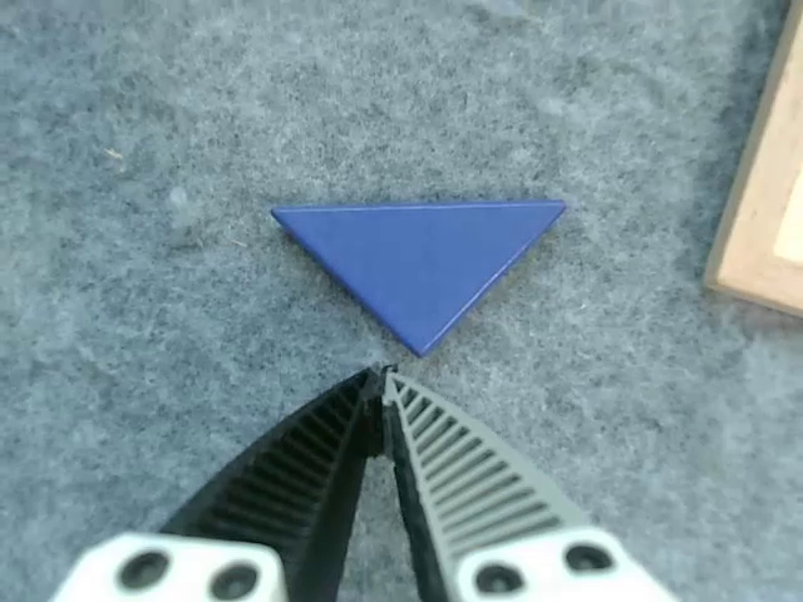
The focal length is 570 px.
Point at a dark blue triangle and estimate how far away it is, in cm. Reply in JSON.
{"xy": [420, 257], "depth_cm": 11.4}
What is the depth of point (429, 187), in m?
0.127
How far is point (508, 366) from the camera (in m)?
0.125
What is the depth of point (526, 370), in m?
0.125
